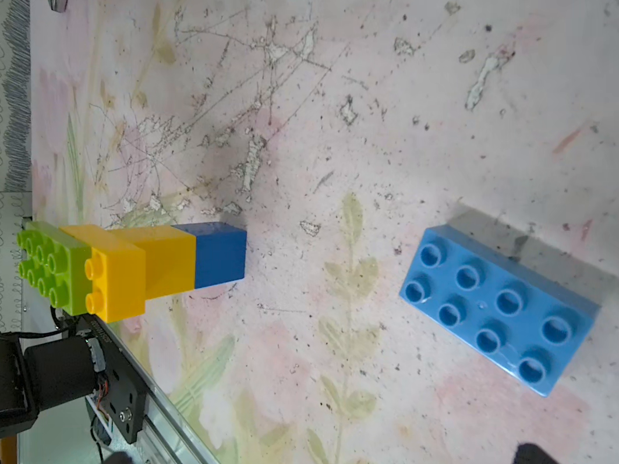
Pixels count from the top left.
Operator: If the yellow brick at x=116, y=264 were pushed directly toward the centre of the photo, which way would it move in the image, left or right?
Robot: right
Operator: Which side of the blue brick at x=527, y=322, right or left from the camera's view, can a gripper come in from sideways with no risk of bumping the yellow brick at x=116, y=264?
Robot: right
